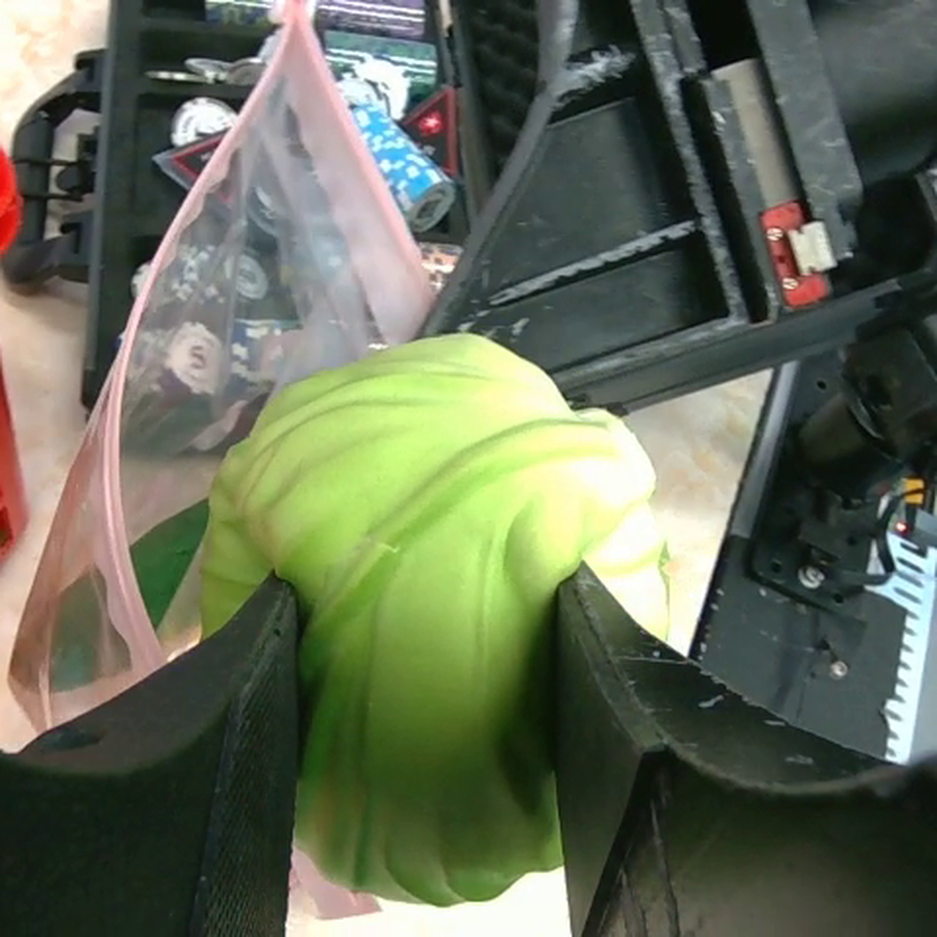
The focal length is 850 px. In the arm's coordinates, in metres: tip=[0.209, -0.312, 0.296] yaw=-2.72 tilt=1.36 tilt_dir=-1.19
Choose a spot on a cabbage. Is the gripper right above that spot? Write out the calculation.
Cabbage: pixel (424, 488)
Going straight down, the gripper lands at: (435, 578)
Error right in the image ≈ -0.006 m
Error up in the image ≈ 0.004 m
Image right, in the arm's axes = (cos(yaw), sin(yaw)) = (cos(-2.72), sin(-2.72)) = (-0.912, -0.409)
Image up, in the arm's axes = (-sin(yaw), cos(yaw)) = (0.409, -0.912)
Move = error right * image right + error up * image up = -0.006 * (-0.912, -0.409) + 0.004 * (0.409, -0.912) = (0.007, -0.001) m
New position = tip + move = (0.209, -0.312) + (0.007, -0.001) = (0.216, -0.313) m
Distance to move = sqrt(0.007^2 + (-0.001)^2) = 0.007 m
Lined up (within 0.02 m)? 0.007 < 0.02, so yes
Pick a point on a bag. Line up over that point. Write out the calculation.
Bag: pixel (285, 287)
Going straight down, the gripper lands at: (435, 578)
Error right in the image ≈ -0.032 m
Error up in the image ≈ 0.080 m
Image right, in the arm's axes = (cos(yaw), sin(yaw)) = (cos(-2.72), sin(-2.72)) = (-0.912, -0.409)
Image up, in the arm's axes = (-sin(yaw), cos(yaw)) = (0.409, -0.912)
Move = error right * image right + error up * image up = -0.032 * (-0.912, -0.409) + 0.080 * (0.409, -0.912) = (0.062, -0.060) m
New position = tip + move = (0.209, -0.312) + (0.062, -0.060) = (0.271, -0.372) m
Distance to move = sqrt(0.062^2 + (-0.060)^2) = 0.086 m
Lined up before the move (within 0.02 m)? 0.086 >= 0.02, so no
